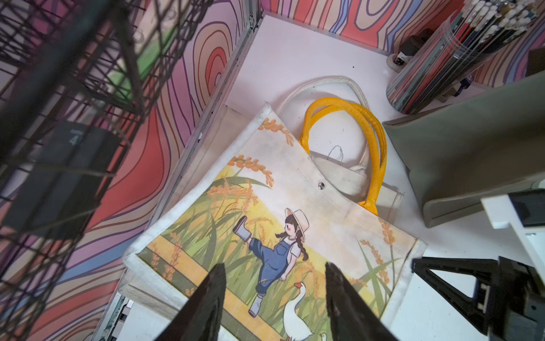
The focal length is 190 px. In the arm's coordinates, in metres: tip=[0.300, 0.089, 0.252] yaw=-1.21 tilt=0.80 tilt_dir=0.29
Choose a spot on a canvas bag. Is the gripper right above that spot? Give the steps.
Canvas bag: pixel (262, 182)
Going straight down, the gripper lands at: (264, 250)
Error right in the image ≈ -0.006 m
Error up in the image ≈ 0.092 m
Image right, in the arm's axes = (cos(yaw), sin(yaw)) = (cos(-1.21), sin(-1.21)) = (0.353, -0.936)
Image up, in the arm's axes = (-sin(yaw), cos(yaw)) = (0.936, 0.353)
Move = error right * image right + error up * image up = -0.006 * (0.353, -0.936) + 0.092 * (0.936, 0.353) = (0.084, 0.038) m
Target = tip + move = (0.300, 0.089) + (0.084, 0.038) = (0.384, 0.127) m
Distance to move = sqrt(0.084^2 + 0.038^2) = 0.092 m
Lined up (within 0.02 m)? 0.092 >= 0.02, so no
